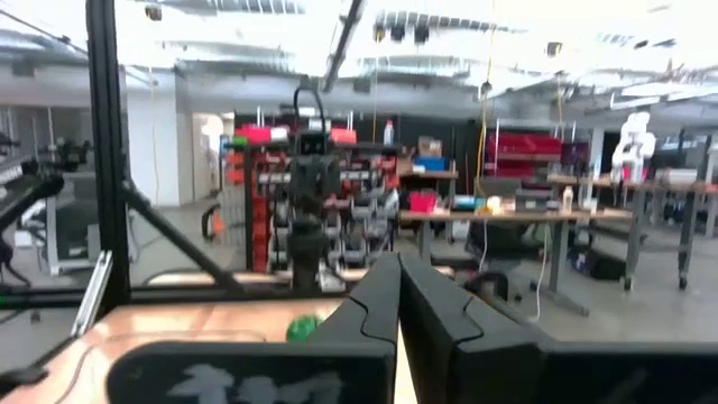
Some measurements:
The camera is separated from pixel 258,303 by 0.7 m.
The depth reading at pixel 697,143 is 4.8 m.
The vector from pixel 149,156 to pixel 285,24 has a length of 2.5 m.
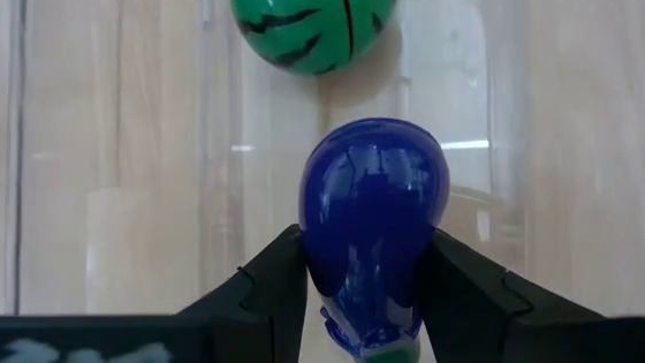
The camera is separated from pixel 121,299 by 0.2 m.
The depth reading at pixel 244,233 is 0.2 m.
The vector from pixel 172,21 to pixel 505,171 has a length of 0.2 m.
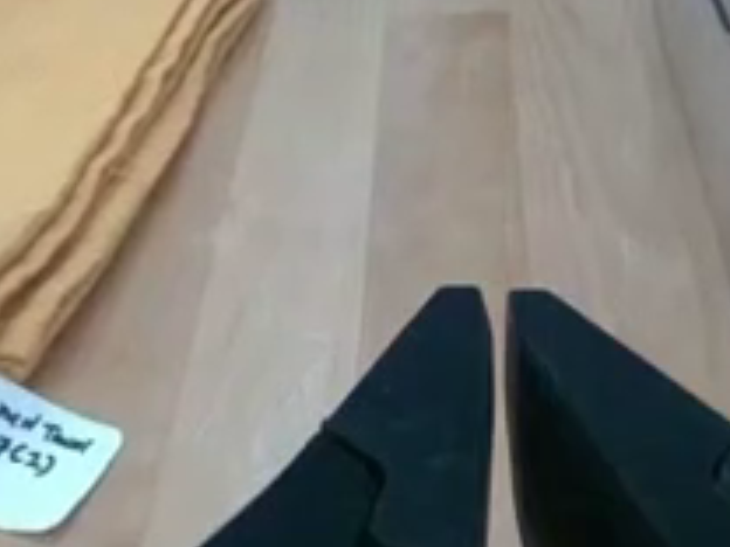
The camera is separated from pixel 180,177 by 0.4 m.
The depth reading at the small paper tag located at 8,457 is 0.3 m.
